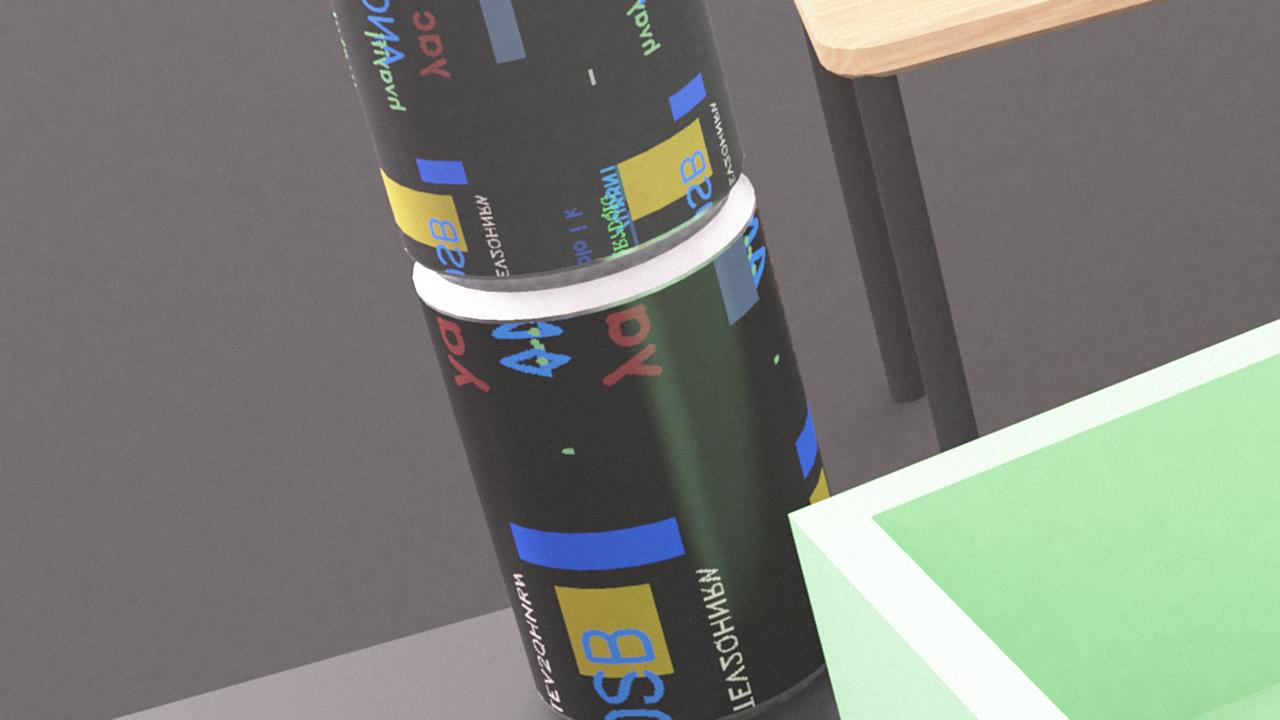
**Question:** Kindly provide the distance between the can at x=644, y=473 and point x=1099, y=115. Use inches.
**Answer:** 99.7 inches

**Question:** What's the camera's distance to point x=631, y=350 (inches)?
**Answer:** 29.1 inches

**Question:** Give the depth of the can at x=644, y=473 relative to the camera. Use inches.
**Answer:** 29.6 inches

